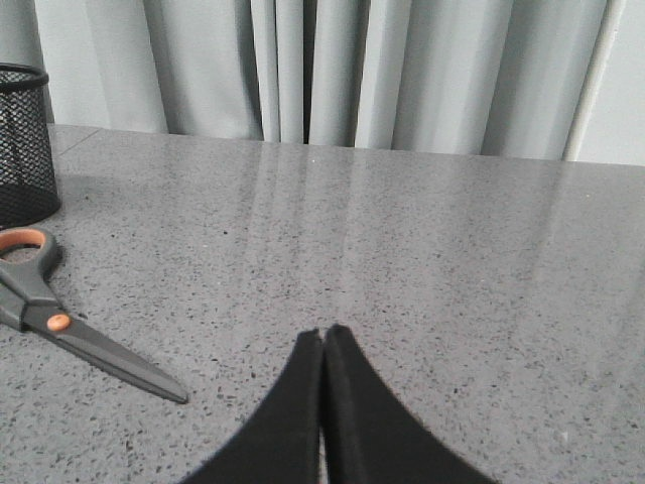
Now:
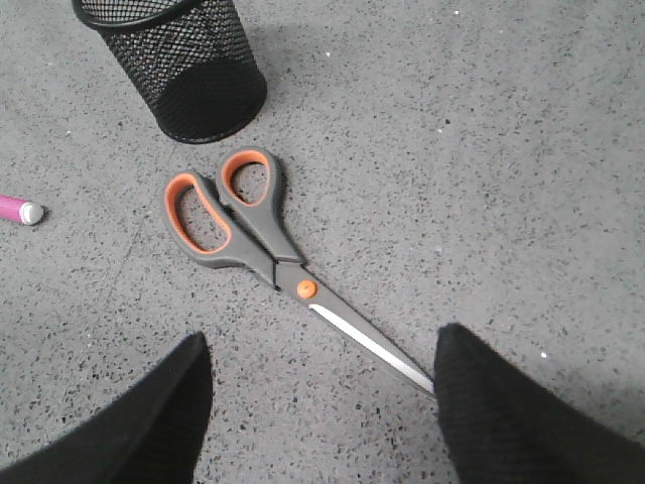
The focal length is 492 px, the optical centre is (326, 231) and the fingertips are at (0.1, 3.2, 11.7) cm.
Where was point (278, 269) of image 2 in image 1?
[29, 309]
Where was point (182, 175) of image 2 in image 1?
out of view
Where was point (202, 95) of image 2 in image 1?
out of view
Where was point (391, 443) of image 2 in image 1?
[126, 445]
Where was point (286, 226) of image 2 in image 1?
[51, 286]
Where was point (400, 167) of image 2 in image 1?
[179, 255]
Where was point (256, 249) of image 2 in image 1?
[8, 292]
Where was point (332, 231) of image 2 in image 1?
[100, 291]
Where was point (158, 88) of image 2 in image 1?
out of view
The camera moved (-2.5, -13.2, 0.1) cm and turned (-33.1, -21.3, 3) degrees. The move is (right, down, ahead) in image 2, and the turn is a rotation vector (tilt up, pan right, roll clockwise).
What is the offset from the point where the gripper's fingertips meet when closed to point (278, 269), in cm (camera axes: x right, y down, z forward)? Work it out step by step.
Match in image 1: (29, 309)
Lens distortion: small
Without the rotation = (29, 309) rotated by (33.1, 21.3, -3) degrees = (230, 28)
Parallax in y = 28 − 269 = -241 px
Pixels from centre = 28 − 231 = -203 px
Depth = (focal length × move down − pixels from centre × move ahead) ÷ parallax = (492 × (-13.2) − (-203) × 0.1) ÷ (-241) = (-6494.4 − (-20.3)) ÷ (-241) = -6474.1 ÷ (-241) = 26.9 cm
Right of the camera = (x − centre x) × depth ÷ focal length = (278 − 326) × 26.9 ÷ 492 = -2.6 cm
Down from the camera = (y − centre y) × depth ÷ focal length = (269 − 231) × 26.9 ÷ 492 = 2.1 cm
Offset = (right, down, depth) − fingertips = (-2.6, 2.1, 26.9) − (0.1, 3.2, 11.7) = (-2.7, -1.1, 15.2) cm
Is that point where the fingertips would close? no
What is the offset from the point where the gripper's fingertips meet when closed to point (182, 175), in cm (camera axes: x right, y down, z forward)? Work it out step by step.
Match in image 1: out of view, so can't triangulate
Estimated depth ≈ 30.9 cm
Right of the camera = (x − centre x) × depth ÷ focal length = (182 − 326) × 30.9 ÷ 492 = -9.0 cm
Down from the camera = (y − centre y) × depth ÷ focal length = (175 − 231) × 30.9 ÷ 492 = -3.5 cm
Offset = (right, down, depth) − fingertips = (-9.0, -3.5, 30.9) − (0.1, 3.2, 11.7) = (-9.1, -6.7, 19.2) cm
Is that point where the fingertips would close? no
